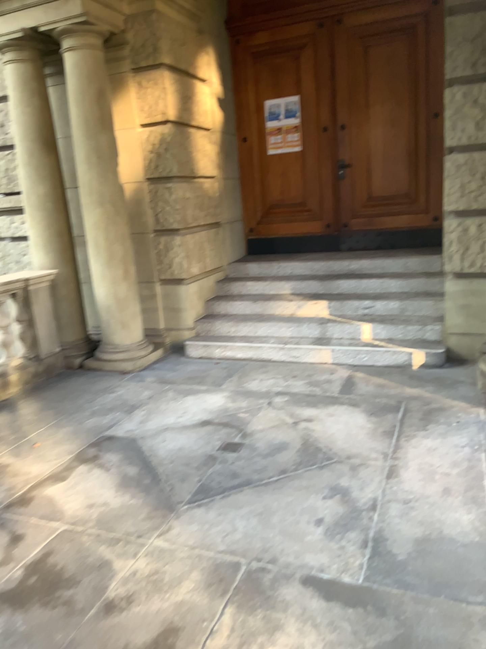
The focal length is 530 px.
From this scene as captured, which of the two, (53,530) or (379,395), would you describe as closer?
(53,530)

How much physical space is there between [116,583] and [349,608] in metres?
0.97

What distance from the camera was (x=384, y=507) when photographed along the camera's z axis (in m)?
2.64

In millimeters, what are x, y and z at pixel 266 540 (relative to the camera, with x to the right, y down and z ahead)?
(110, 1024, 2461)

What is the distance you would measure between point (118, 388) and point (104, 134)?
91.0 inches

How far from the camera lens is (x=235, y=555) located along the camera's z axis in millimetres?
2373

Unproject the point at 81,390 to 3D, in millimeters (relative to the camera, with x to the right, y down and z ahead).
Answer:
(-1404, 636, 4660)

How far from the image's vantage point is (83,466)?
331 cm

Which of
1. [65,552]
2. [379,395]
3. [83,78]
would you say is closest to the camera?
[65,552]

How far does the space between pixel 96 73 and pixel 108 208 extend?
3.88 ft

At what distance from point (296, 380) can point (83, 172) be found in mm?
2678

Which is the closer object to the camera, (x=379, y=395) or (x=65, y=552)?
(x=65, y=552)

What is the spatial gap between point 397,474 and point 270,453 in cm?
76

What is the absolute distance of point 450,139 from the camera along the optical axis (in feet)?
13.9

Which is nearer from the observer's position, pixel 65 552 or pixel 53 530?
pixel 65 552

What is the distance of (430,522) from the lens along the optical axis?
2.49 m

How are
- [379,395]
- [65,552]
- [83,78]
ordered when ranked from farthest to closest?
[83,78]
[379,395]
[65,552]

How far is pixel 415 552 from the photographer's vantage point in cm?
230

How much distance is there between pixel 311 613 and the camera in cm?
202

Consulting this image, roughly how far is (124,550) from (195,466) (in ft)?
2.60

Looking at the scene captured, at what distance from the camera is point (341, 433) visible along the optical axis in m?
3.48

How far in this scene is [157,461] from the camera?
3297 mm

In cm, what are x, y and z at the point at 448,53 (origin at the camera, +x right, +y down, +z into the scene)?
(163, -208, 422)
